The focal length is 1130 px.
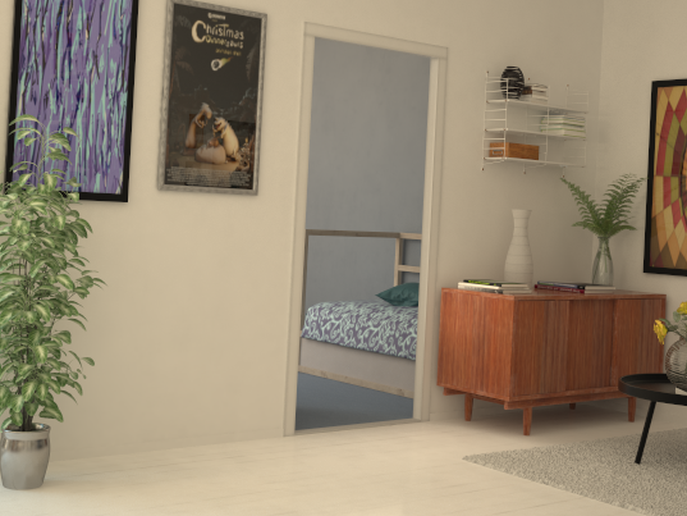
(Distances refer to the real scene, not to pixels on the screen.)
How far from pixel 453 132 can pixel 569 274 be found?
4.21ft

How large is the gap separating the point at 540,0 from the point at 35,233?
135 inches

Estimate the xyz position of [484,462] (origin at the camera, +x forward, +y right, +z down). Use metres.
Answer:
(5.15, 0.64, 0.92)

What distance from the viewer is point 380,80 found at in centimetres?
862

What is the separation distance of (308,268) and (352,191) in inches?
32.5

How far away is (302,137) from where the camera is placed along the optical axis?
557 cm

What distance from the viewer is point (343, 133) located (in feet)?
29.5

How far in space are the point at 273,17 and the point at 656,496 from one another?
9.15 ft

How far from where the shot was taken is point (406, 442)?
5.60 metres

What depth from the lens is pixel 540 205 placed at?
21.8ft

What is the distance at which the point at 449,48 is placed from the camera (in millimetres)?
6129

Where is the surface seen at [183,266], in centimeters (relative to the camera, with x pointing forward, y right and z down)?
(522, -73, 4)

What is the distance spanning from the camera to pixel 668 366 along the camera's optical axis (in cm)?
528

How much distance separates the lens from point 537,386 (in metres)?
5.87

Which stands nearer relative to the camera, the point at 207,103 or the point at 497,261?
the point at 207,103

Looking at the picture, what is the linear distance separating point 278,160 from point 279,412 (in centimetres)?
123

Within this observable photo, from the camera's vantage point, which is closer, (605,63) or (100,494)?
(100,494)

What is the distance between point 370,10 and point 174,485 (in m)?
2.61

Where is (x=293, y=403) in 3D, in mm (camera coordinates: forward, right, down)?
(5638, -242, 712)

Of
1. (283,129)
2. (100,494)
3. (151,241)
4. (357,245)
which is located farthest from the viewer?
(357,245)

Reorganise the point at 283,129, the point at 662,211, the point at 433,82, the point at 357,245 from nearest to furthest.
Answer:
the point at 283,129, the point at 433,82, the point at 662,211, the point at 357,245

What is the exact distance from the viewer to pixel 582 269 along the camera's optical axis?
691 centimetres

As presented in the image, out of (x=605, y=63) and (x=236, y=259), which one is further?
(x=605, y=63)
